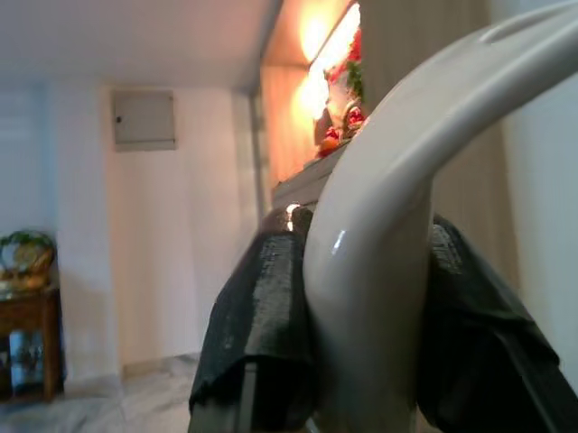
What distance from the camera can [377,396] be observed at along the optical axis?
6.4 centimetres

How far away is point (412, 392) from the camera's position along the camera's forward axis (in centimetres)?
6.6

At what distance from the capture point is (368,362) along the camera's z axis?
0.200ft

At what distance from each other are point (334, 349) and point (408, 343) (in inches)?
0.50

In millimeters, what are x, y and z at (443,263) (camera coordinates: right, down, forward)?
(28, 10, 66)

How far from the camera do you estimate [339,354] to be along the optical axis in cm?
6.1

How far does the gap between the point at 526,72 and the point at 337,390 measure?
0.202 ft

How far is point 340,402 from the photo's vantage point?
64mm

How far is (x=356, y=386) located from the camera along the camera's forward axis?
0.063 metres

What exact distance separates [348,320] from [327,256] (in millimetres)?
11

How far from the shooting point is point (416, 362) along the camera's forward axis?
2.52 inches

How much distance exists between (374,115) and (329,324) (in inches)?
1.52

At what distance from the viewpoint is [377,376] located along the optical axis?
6.2cm

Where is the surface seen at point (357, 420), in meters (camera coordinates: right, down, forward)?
(0.012, 0.038, 0.065)

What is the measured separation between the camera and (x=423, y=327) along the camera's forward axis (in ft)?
0.205

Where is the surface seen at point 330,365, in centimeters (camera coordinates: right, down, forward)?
(0.7, 2.6, 6.2)
